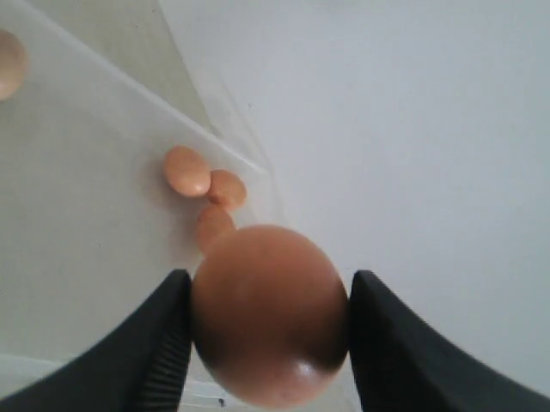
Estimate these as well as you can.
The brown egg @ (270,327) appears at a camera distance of 97 millimetres.
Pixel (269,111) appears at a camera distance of 499 millimetres.
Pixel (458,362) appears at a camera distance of 74 millimetres.
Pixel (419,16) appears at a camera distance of 384 millimetres.
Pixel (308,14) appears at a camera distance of 440 millimetres.
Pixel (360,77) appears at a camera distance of 431 millimetres.
